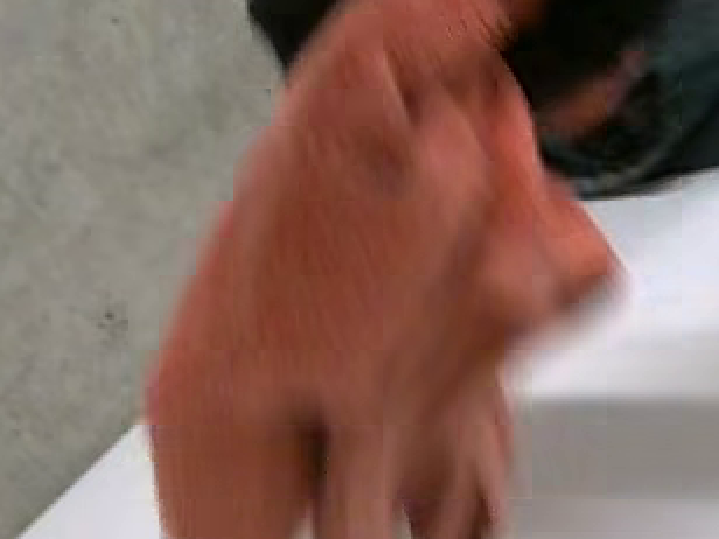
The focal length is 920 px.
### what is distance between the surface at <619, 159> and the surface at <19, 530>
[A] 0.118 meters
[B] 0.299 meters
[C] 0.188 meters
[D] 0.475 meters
[D] 0.475 meters

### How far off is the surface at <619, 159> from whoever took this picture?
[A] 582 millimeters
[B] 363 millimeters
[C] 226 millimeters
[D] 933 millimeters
[A] 582 millimeters

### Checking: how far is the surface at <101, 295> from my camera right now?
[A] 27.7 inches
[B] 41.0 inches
[A] 27.7 inches

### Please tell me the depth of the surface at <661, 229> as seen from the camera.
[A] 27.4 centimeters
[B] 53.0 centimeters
[B] 53.0 centimeters

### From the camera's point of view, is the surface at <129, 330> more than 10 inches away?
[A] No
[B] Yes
[B] Yes

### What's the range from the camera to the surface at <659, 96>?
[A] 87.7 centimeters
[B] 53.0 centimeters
[B] 53.0 centimeters

